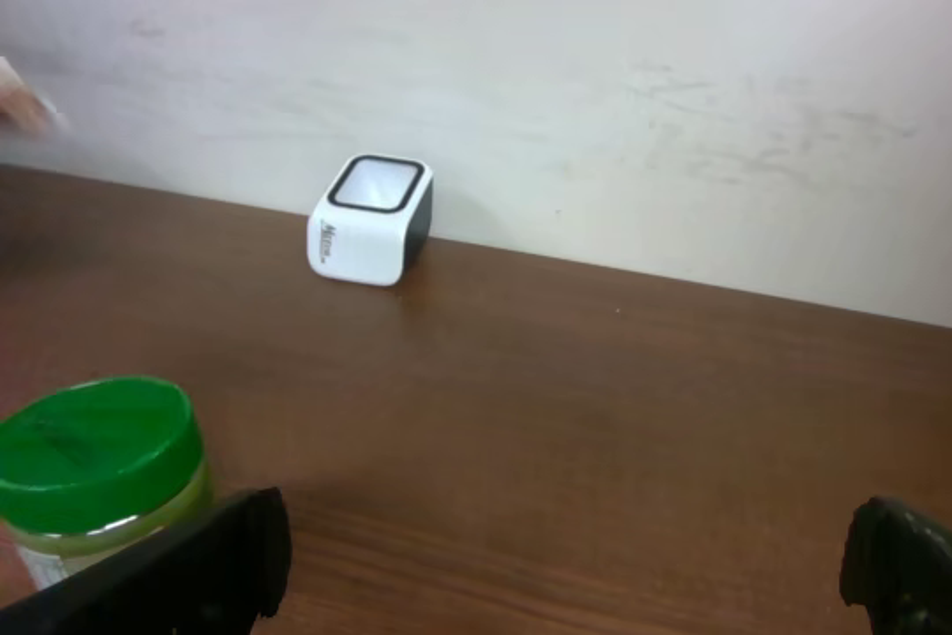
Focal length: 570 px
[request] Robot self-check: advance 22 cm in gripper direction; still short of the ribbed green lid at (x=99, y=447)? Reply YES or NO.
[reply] NO
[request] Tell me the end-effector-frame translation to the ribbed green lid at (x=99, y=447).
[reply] left by 176 mm, down by 64 mm and forward by 102 mm
